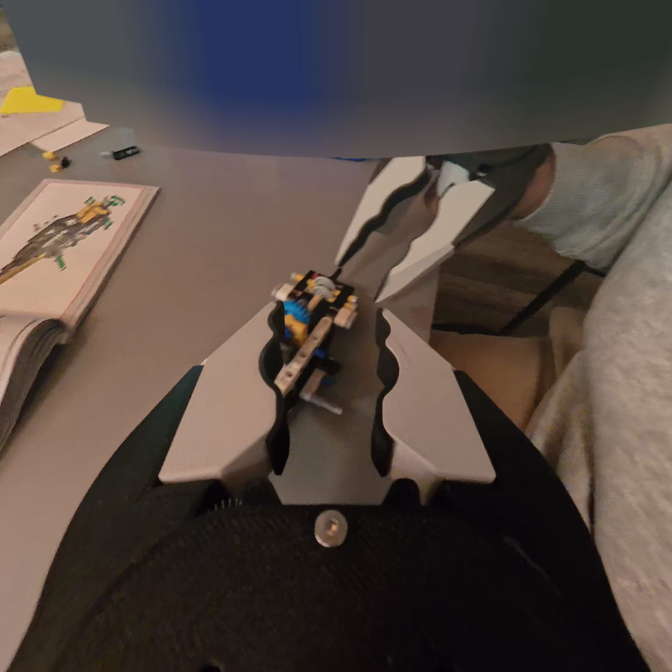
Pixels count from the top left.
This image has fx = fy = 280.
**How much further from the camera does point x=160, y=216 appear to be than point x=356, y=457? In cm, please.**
10.5

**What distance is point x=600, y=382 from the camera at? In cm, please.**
17.2

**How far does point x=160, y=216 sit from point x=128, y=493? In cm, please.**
31.8

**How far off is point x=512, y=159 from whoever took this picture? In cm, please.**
17.3

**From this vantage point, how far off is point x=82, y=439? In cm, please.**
19.0

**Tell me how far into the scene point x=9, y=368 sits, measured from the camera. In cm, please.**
18.5

